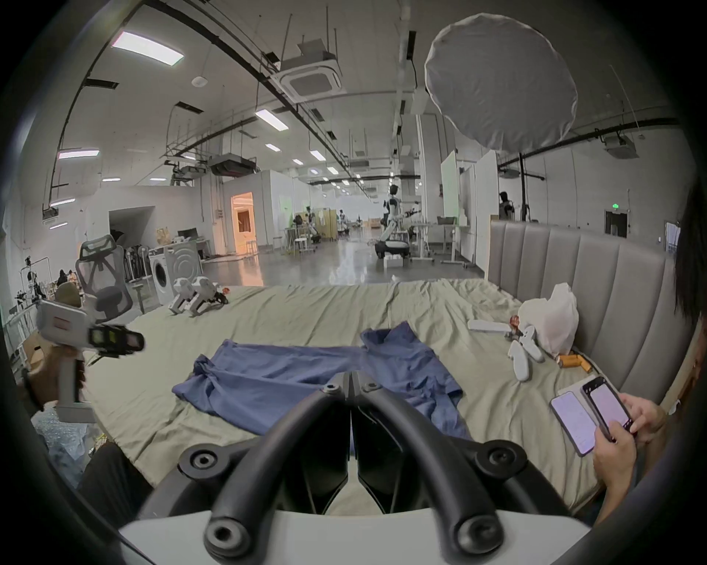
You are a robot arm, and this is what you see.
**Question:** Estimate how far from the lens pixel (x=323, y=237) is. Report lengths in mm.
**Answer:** 7473 mm

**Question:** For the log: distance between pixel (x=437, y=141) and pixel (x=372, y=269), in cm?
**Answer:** 457.9 cm

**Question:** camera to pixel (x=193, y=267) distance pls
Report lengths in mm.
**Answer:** 2381 mm

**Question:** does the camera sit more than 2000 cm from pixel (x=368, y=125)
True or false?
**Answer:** false

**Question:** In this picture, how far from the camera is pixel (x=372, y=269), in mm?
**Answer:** 3671 mm

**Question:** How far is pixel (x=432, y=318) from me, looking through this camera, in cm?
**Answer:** 71.1 cm

